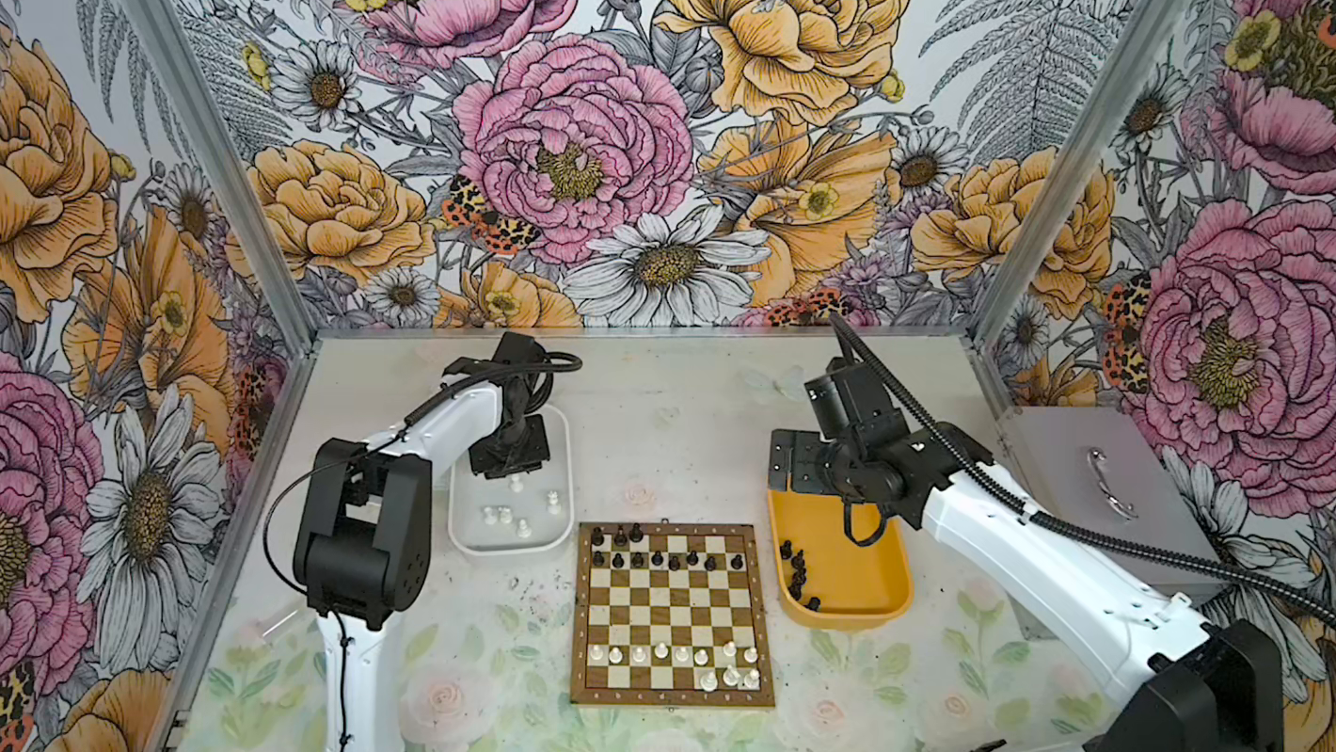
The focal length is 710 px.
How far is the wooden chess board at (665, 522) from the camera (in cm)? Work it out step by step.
Actual size ≈ 23.2 cm
Endpoints: (580, 522), (750, 521)
Apparent size = √((750 - 580)² + (522 - 521)²) = 170 px
Depth = focal length × actual size / apparent size = 710 × 23.2 / 170 = 96.9 cm
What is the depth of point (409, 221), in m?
1.116
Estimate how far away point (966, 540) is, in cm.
54.2
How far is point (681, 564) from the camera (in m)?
0.945
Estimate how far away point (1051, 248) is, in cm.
110.6
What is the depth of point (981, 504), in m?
0.532
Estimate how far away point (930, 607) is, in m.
0.929
